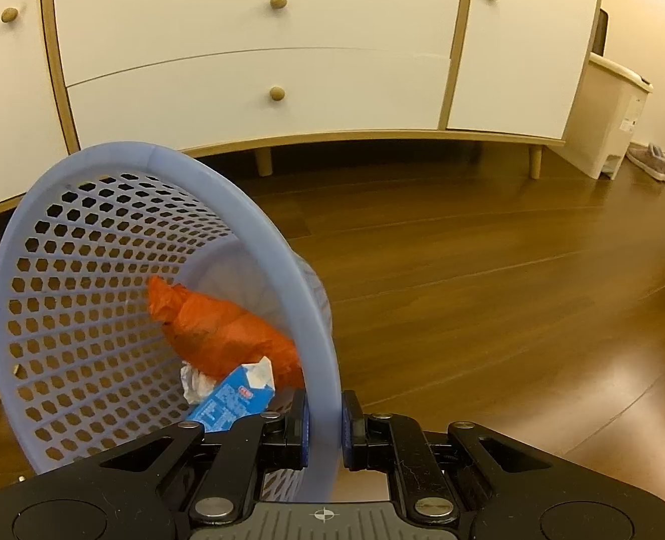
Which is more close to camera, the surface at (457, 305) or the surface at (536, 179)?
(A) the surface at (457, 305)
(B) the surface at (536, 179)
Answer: A
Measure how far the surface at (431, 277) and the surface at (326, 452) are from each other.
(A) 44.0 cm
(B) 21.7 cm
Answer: A
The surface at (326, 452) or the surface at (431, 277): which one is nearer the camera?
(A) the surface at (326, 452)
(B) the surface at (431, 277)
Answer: A
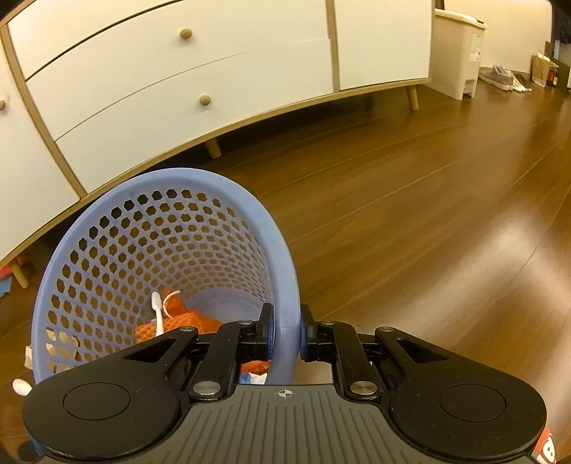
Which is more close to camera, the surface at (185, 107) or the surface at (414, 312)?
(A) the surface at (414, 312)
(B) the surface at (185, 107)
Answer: A
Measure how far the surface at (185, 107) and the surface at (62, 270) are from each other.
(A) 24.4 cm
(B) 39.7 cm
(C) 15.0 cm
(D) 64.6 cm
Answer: B
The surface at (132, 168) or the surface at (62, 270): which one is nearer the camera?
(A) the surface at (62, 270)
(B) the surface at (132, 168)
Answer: A
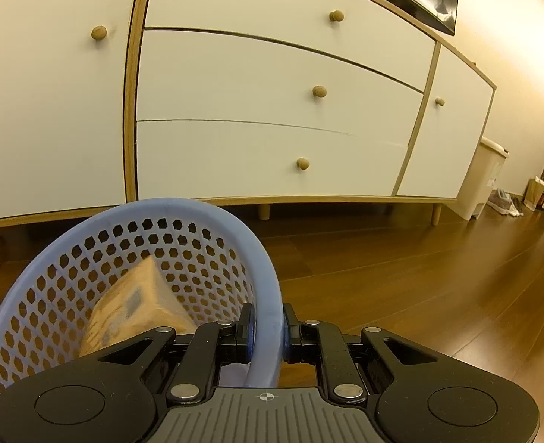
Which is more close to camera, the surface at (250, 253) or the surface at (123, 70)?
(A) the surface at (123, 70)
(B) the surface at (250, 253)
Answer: B
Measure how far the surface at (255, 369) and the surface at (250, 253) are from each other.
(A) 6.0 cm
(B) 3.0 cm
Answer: A
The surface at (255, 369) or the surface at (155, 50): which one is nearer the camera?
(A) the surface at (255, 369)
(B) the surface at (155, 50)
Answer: A
